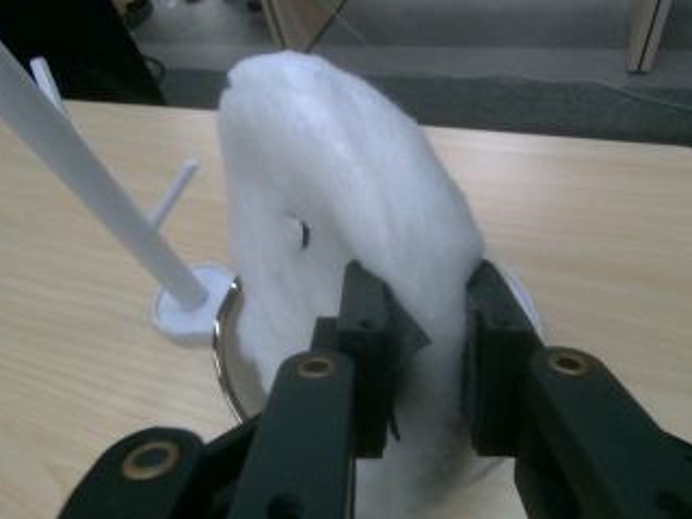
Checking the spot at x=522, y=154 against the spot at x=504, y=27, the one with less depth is the spot at x=522, y=154.
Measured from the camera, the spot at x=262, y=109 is 0.4 feet away.
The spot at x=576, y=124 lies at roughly 4.3 feet from the camera.
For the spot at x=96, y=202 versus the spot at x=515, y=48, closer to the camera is the spot at x=96, y=202.
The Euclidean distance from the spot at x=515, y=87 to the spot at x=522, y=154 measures 4.1 feet.
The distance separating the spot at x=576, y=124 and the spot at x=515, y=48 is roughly 1.5 feet.
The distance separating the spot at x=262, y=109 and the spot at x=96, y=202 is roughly 0.5 feet.
